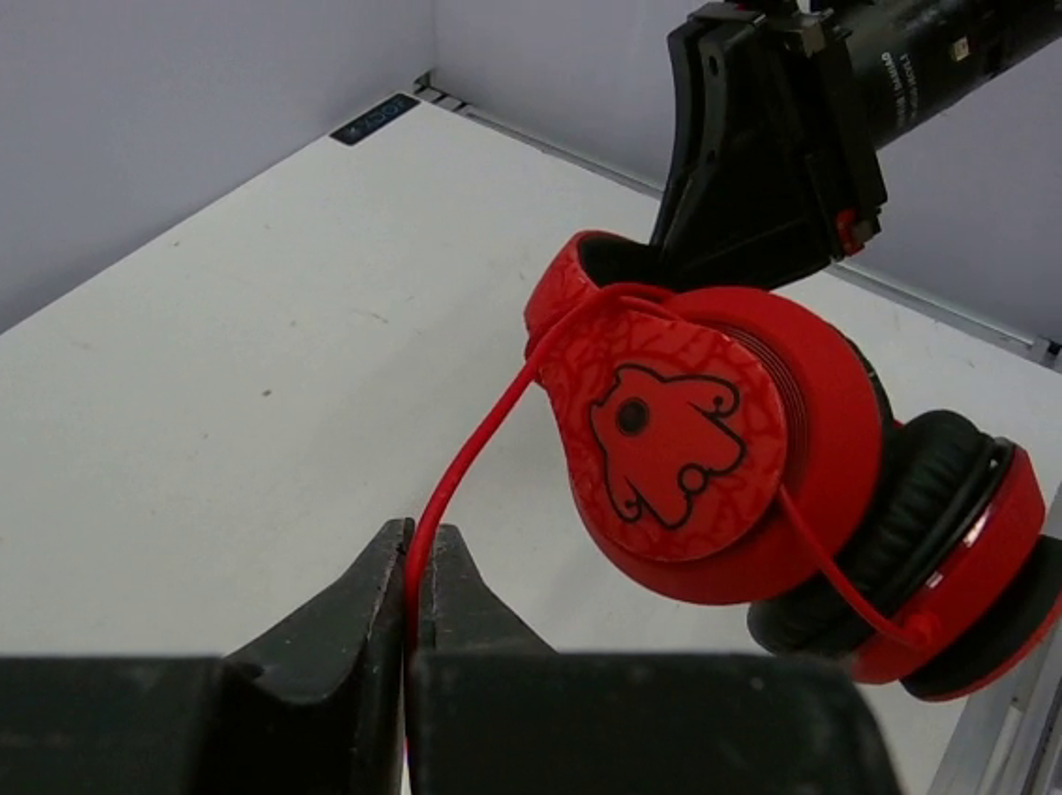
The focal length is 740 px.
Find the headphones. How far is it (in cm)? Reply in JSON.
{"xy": [747, 469], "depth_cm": 17.3}
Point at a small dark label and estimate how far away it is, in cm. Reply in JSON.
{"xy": [389, 111], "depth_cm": 77.5}
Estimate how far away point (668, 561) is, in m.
0.193
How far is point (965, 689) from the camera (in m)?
0.194
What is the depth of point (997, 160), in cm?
54.8
